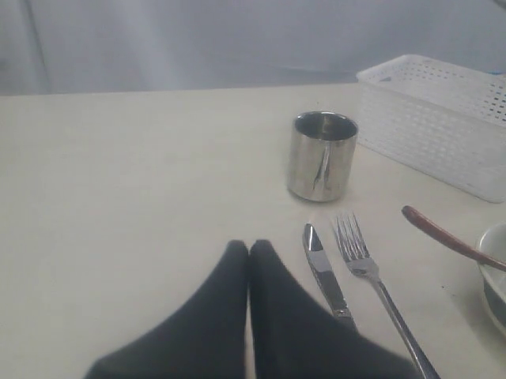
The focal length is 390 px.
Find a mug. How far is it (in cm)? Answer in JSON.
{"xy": [320, 155], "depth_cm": 39.5}
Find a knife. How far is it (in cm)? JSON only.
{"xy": [324, 272], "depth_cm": 34.2}
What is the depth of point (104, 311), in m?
0.32
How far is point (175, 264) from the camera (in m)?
0.35
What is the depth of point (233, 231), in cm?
39.2
